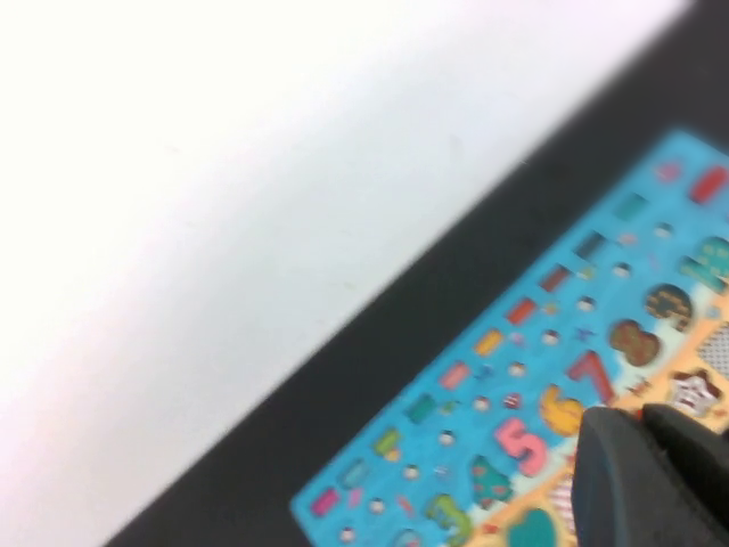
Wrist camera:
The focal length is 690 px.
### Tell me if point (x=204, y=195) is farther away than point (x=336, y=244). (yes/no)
no

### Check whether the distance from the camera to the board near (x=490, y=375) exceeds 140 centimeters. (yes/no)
no

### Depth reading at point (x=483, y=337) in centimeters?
57.1 centimeters

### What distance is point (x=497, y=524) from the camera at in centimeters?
50.6 centimeters

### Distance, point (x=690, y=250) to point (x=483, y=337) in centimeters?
17.0 centimeters

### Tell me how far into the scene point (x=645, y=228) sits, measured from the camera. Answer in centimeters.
54.9 centimeters

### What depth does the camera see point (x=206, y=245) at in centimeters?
52.5 centimeters

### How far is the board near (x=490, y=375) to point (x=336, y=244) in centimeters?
16.6 centimeters

